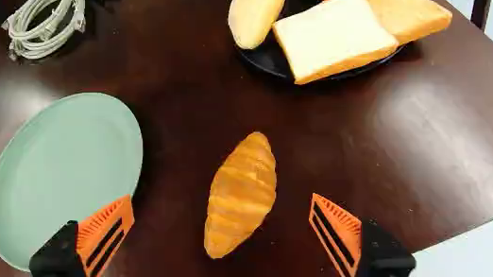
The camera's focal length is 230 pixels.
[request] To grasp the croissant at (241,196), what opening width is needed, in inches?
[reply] 2.6 inches wide.
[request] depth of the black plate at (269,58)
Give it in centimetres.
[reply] Estimated at 32.0 centimetres.
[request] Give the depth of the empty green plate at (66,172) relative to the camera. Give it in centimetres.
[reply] About 32.7 centimetres.
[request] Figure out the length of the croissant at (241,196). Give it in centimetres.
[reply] 12.8 centimetres.
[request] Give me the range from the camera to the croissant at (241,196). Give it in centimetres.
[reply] It's about 22.0 centimetres away.
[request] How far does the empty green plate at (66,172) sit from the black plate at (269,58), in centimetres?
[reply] I get 33.6 centimetres.
